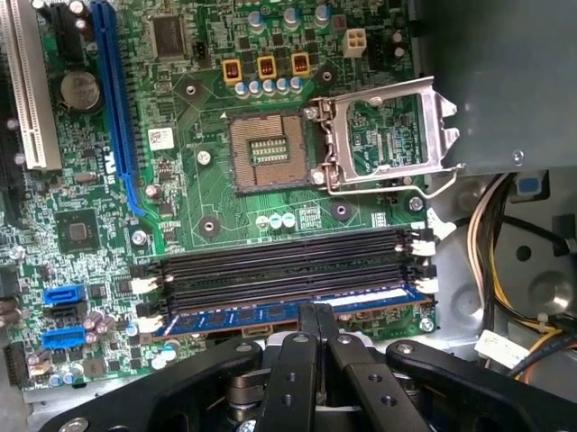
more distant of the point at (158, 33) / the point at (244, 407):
The point at (158, 33)
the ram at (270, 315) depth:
18.5 cm
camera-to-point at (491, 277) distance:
20.9 cm
